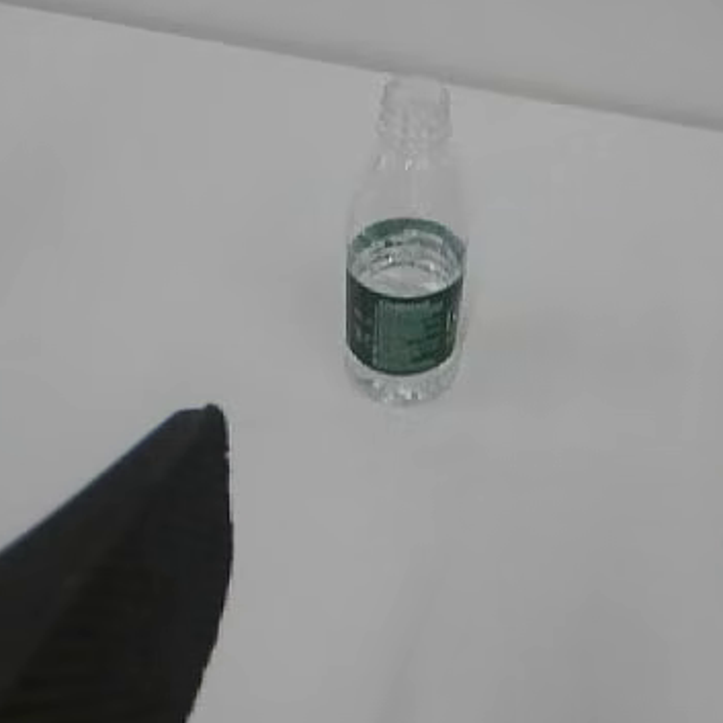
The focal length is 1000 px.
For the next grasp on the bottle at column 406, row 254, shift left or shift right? To bring the tool in line with the bottle at column 406, row 254, nudge it left.
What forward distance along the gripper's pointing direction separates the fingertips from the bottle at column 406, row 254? Along where the gripper points, the separation between its tips and the bottle at column 406, row 254 is 316 mm.
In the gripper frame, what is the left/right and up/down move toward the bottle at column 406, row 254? In the end effector's frame, pointing the fingers straight at the bottle at column 406, row 254 calls for a shift of 28 mm to the left and 127 mm down.
